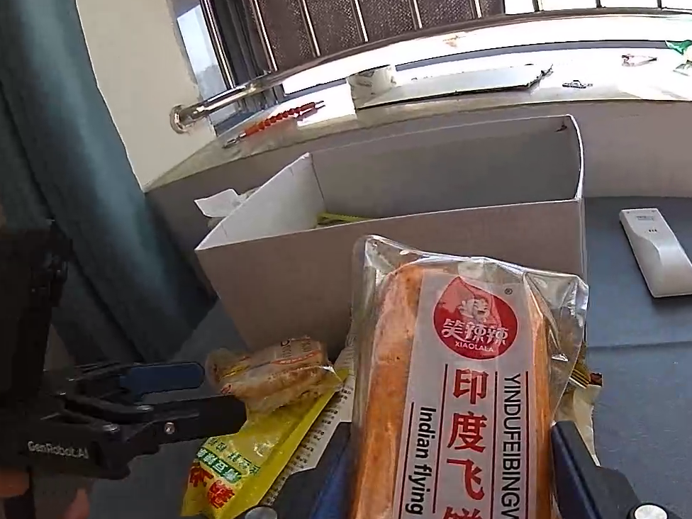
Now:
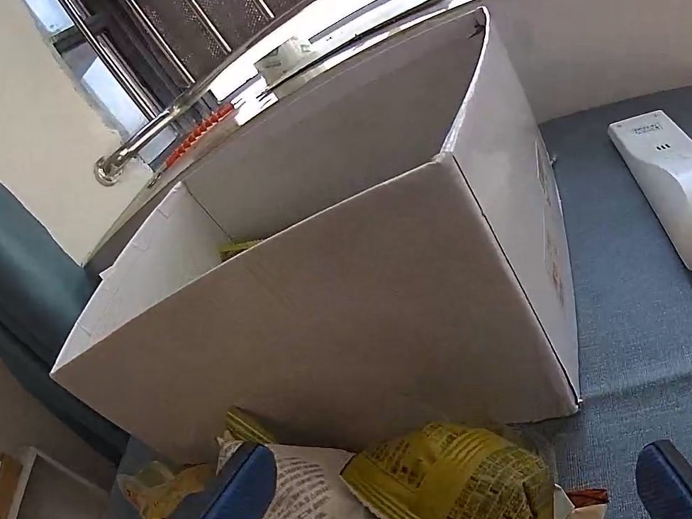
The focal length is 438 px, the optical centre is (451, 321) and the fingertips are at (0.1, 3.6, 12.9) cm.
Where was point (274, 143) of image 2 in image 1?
[393, 155]
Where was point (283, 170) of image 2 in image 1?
[396, 175]
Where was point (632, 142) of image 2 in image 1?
[633, 223]
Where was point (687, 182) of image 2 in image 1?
[663, 252]
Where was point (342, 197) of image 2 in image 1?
[448, 207]
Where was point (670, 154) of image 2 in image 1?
[656, 235]
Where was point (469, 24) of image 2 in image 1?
[558, 123]
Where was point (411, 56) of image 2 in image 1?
[512, 132]
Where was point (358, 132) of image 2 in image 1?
[461, 168]
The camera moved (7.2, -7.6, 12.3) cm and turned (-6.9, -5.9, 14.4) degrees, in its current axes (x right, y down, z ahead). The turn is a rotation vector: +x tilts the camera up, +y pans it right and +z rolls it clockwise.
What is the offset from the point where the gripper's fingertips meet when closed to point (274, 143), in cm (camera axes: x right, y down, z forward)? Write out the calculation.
Same point in image 1: (393, 155)
Lens distortion: too large to triangulate
Depth ~ 28.8 cm
Right of the camera ~ -13.2 cm
Down from the camera ~ -13.3 cm
Offset = (right, down, depth) - fingertips = (-13.2, -13.3, 28.8) - (0.1, 3.6, 12.9) = (-13.3, -16.9, 15.9) cm
Between the fingers? no
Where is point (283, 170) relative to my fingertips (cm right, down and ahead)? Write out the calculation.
Same point in image 1: (396, 175)
Lens distortion: too large to triangulate
Depth ~ 30.5 cm
Right of the camera ~ -12.9 cm
Down from the camera ~ -11.6 cm
Offset = (right, down, depth) - fingertips = (-12.9, -11.6, 30.5) - (0.1, 3.6, 12.9) = (-13.0, -15.2, 17.6) cm
Between the fingers? no
